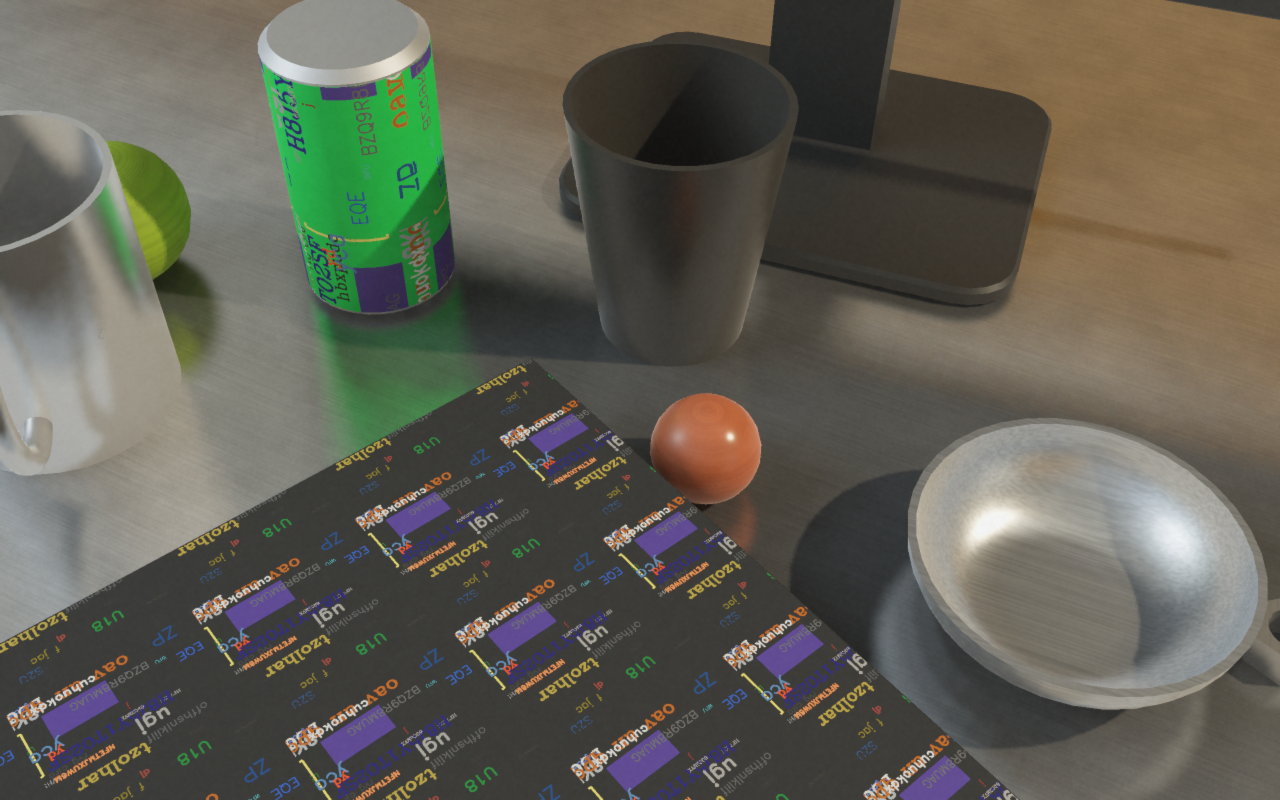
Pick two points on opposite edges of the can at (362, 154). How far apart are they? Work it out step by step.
Actual size ≈ 6.4 cm
Endpoints: (282, 164), (442, 146)
Size in pixels = √((442 - 282)² + (164 - 146)²) = 161 px
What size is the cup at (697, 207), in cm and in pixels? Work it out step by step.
Actual size ≈ 13.0 cm
Endpoints: (668, 40), (723, 352)
Size in pixels = √((723 - 668)² + (352 - 40)²) = 317 px
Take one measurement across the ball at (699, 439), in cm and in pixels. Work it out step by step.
Actual size ≈ 4.0 cm
Endpoints: (667, 410), (748, 483)
Size in pixels = √((748 - 667)² + (483 - 410)²) = 109 px
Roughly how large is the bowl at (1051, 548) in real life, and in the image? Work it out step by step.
Actual size ≈ 11.7 cm
Endpoints: (918, 481), (1249, 647)
Size in pixels = √((1249 - 918)² + (647 - 481)²) = 370 px
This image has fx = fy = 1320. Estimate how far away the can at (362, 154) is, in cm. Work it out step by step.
Depth = focal length × actual size / size in pixels = 1320 × 6.4 / 161 = 52.5 cm
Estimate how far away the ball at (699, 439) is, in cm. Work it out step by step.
Depth = focal length × actual size / size in pixels = 1320 × 4.0 / 109 = 48.4 cm
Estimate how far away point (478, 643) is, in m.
0.41
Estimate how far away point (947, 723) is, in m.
0.44
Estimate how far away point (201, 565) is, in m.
0.43
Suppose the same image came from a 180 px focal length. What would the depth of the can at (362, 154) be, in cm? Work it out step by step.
Depth = focal length × actual size / size in pixels = 180 × 6.4 / 161 = 7.2 cm
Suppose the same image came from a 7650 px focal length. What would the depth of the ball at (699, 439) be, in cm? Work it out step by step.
Depth = focal length × actual size / size in pixels = 7650 × 4.0 / 109 = 280.7 cm
